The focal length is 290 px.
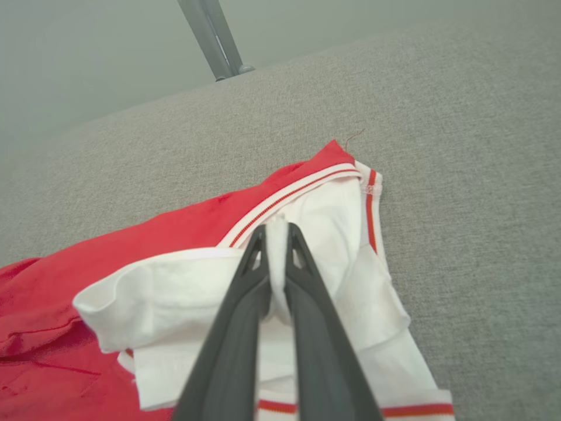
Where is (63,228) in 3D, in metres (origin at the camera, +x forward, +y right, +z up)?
(0.249, -0.198, -0.017)

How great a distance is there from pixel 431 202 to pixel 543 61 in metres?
0.167

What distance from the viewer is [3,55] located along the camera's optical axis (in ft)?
1.787

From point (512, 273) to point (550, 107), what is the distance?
5.22 inches

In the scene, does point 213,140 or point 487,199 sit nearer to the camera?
point 487,199

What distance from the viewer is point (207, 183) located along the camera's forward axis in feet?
0.748

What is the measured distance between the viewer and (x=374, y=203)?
0.575 ft

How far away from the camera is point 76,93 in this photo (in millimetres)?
624

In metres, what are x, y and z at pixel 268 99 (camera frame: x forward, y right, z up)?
(0.279, -0.012, 0.109)

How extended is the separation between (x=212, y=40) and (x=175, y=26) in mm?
72

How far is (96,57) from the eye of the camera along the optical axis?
0.563 m

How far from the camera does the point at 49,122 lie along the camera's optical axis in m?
0.683

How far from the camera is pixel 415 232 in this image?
16.4 centimetres

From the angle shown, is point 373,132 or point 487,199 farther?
point 373,132

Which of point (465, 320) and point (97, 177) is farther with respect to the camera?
point (97, 177)

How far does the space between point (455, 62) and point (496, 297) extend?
20.3 centimetres

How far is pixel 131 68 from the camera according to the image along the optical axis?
0.586m
